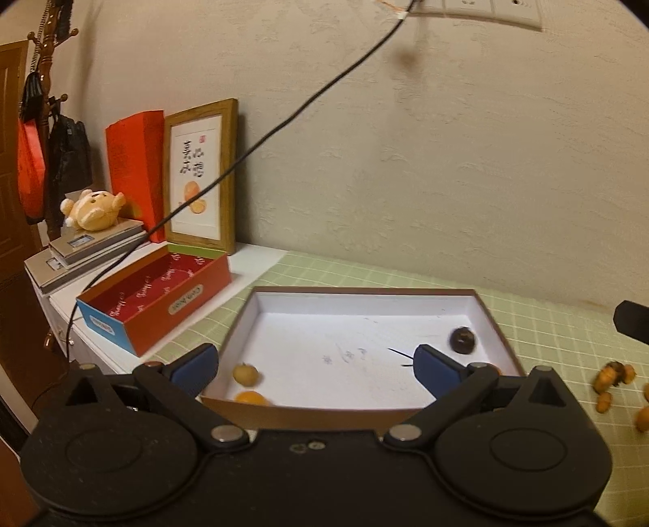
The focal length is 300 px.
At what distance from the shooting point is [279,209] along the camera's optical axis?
64.2 cm

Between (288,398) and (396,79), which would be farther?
(396,79)

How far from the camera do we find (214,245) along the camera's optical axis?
0.65 metres

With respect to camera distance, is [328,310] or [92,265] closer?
[328,310]

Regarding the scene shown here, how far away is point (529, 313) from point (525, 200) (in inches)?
7.46

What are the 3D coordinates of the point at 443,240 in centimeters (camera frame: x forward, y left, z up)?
(51.3, -22.5, 6.1)

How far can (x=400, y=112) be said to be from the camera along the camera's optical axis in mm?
449

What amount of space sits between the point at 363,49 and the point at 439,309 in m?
0.46

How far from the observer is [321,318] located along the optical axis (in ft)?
1.39

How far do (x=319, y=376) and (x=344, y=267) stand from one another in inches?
10.46

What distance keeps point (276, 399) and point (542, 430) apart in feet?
0.93

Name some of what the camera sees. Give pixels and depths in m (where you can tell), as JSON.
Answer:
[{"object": "orange fruit", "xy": [251, 397]}, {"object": "plush toy", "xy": [95, 209], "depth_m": 0.623}, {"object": "red open carton", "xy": [157, 294]}, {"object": "tan round fruit", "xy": [245, 374], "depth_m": 0.304}, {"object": "dark fruit", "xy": [463, 339], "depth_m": 0.341}, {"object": "white floor", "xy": [338, 344], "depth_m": 0.375}]

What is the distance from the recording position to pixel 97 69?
731 mm

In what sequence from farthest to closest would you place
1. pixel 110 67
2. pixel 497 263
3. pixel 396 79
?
pixel 110 67
pixel 497 263
pixel 396 79

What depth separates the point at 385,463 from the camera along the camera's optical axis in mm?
51

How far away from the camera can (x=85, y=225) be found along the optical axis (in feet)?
2.05

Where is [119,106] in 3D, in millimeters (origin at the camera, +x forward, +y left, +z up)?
(742, 678, 572)

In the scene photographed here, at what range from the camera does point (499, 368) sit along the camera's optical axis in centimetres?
29.8
